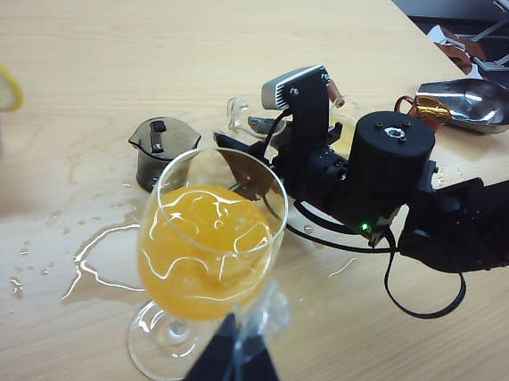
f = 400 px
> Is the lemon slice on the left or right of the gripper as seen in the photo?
Measured against the claw, the lemon slice lies left.
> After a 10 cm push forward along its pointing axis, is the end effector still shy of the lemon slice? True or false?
true
